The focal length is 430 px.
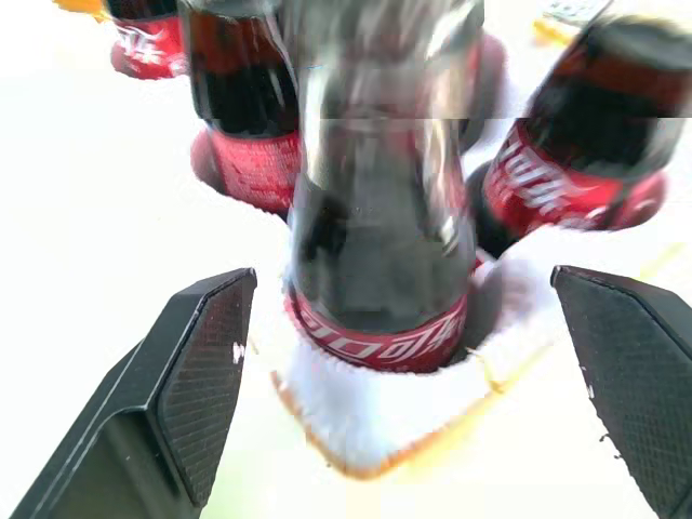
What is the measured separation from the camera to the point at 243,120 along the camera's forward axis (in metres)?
0.14

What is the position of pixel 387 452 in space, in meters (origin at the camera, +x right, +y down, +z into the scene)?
(0.011, 0.046, 0.100)

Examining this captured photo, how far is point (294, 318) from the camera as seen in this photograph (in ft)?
0.39

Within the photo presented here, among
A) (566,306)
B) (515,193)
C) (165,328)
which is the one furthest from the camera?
(515,193)

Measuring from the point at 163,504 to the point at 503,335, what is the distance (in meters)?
0.09

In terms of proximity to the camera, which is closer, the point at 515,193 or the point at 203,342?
the point at 203,342

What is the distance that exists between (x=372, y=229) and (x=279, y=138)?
0.07 m

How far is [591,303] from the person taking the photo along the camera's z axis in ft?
0.28

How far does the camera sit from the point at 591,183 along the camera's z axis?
0.12 meters

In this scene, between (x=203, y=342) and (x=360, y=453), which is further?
(x=360, y=453)

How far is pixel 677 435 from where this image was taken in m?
0.06

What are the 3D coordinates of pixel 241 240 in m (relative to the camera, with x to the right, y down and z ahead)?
(-0.032, -0.006, 0.140)

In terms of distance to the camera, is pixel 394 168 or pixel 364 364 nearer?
pixel 394 168

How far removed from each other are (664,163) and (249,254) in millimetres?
130

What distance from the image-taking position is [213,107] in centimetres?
13.5

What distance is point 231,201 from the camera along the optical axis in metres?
0.15

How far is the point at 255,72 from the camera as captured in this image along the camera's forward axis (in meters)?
0.13

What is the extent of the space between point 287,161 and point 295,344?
0.06 metres

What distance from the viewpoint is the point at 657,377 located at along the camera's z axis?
6.7 cm

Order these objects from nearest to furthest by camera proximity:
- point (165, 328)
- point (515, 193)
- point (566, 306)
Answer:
point (165, 328), point (566, 306), point (515, 193)

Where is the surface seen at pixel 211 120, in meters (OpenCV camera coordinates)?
(-0.042, -0.045, 0.138)

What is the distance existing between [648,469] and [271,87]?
0.13 metres

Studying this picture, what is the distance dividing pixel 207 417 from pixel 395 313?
0.157ft
